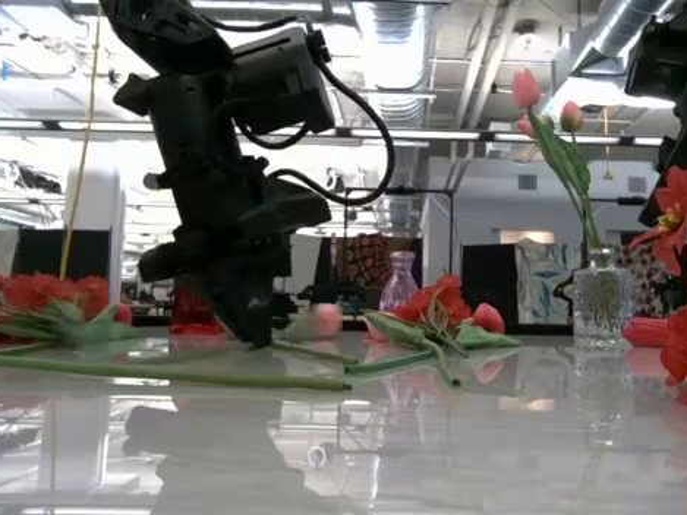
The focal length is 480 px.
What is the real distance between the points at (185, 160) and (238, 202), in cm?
4.4
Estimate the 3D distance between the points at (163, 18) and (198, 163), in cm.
10.3
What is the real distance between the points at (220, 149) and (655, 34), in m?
0.32
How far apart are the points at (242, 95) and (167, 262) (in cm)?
16.8
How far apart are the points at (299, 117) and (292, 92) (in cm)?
1.9
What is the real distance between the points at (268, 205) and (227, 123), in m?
0.11
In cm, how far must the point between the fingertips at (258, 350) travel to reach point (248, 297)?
4.5
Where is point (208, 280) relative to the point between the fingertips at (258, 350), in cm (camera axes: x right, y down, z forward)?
-3.4, -5.5, -1.1
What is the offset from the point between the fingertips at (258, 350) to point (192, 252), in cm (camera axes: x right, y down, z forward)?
-4.6, -7.6, -1.1
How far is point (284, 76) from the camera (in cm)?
33.3
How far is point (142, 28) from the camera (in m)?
0.33
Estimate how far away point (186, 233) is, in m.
0.34
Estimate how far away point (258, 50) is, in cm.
35.6
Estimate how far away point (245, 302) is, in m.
0.35
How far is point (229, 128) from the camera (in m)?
0.36
